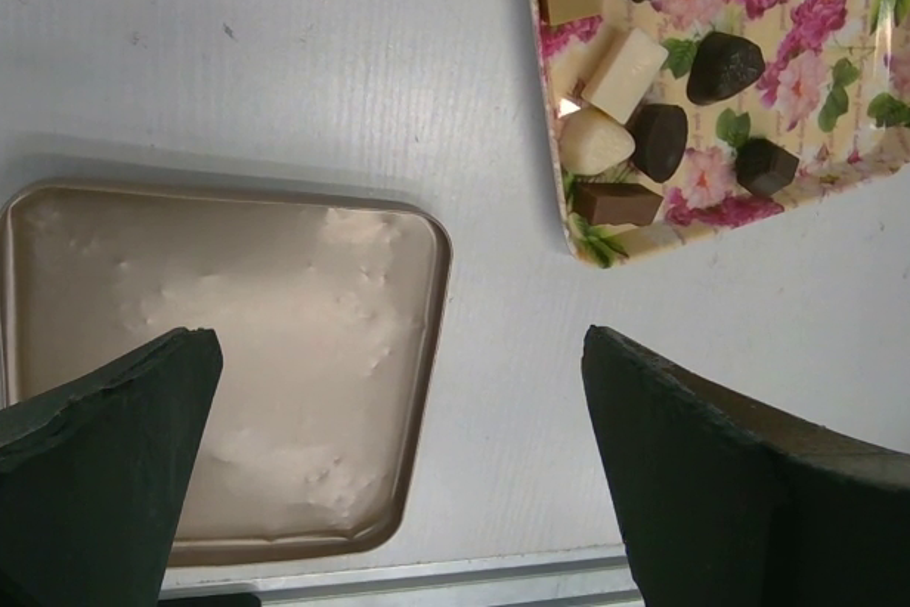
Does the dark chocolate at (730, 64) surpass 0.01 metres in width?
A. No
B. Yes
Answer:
B
